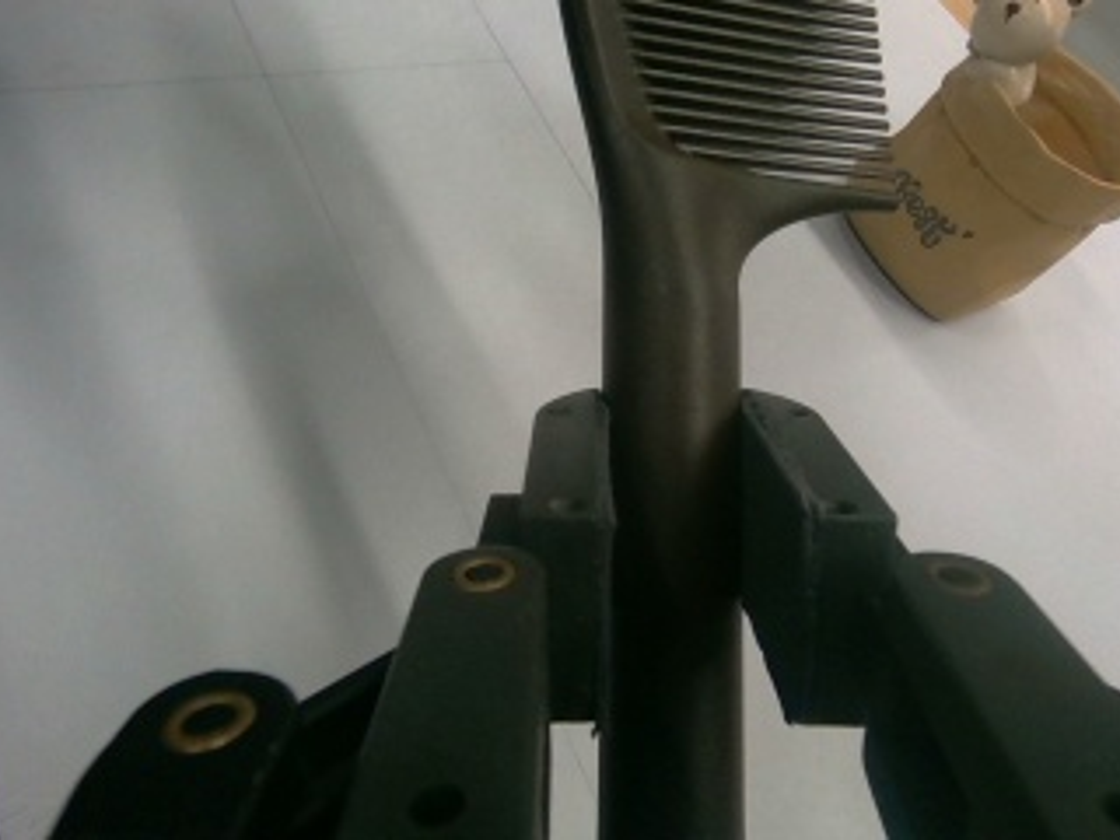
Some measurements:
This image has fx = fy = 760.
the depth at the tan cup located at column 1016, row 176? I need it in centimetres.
about 24.9 centimetres
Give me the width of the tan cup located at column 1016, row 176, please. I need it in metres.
about 0.070 metres
